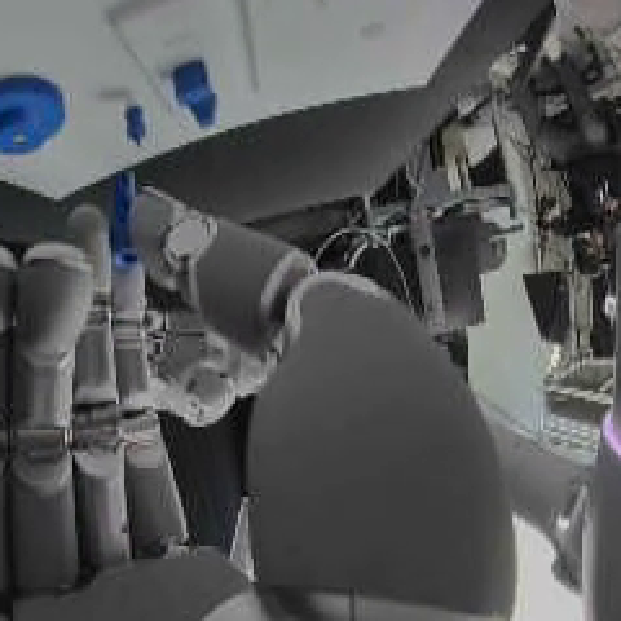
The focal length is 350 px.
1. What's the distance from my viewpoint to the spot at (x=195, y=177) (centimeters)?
about 41.2 centimeters
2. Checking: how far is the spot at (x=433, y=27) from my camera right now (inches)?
about 9.0 inches
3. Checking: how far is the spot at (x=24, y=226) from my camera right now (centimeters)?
about 33.7 centimeters
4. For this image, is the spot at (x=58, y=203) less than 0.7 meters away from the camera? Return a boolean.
true
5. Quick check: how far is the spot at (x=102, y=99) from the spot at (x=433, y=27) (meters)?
about 0.239 meters
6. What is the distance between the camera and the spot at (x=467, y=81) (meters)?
about 0.326 meters
